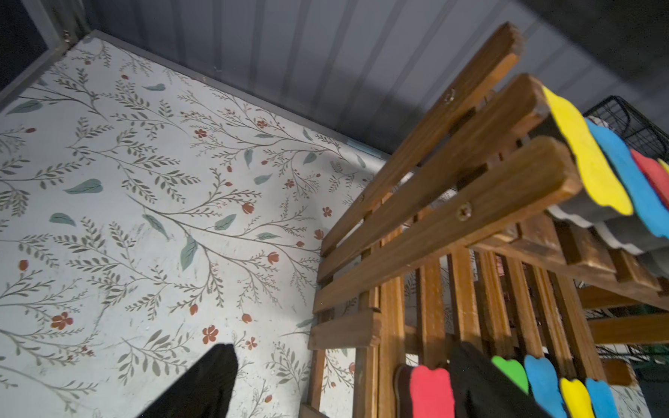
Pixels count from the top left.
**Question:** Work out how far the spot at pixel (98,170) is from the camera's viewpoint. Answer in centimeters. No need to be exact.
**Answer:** ~30 cm

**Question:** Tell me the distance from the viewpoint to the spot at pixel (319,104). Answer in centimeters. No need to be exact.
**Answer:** ~47 cm

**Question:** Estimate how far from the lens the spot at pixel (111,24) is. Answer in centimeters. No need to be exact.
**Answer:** ~40 cm

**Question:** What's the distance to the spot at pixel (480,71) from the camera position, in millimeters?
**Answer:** ~130 mm

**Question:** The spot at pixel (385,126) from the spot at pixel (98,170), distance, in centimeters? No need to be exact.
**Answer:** ~43 cm

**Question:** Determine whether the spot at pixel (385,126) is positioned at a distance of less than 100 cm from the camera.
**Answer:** Yes

